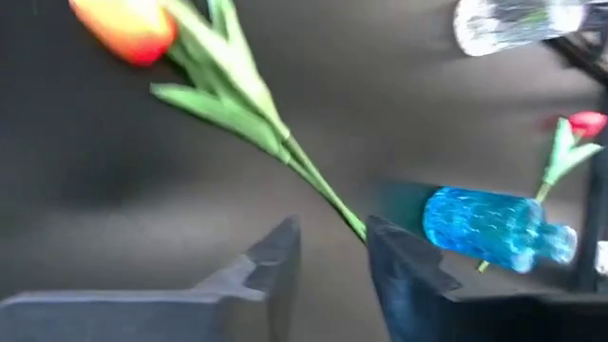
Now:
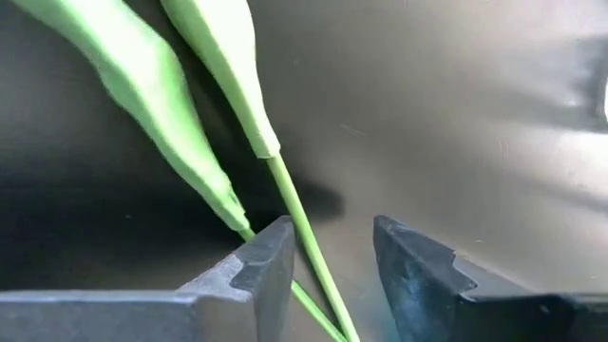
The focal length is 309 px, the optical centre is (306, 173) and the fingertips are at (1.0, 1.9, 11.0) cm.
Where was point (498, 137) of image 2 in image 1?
[423, 79]
